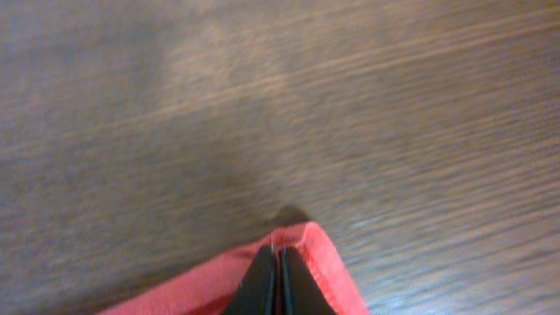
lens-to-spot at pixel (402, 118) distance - 0.122 meters.
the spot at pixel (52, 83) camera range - 0.119 meters.
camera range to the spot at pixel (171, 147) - 0.114 meters.
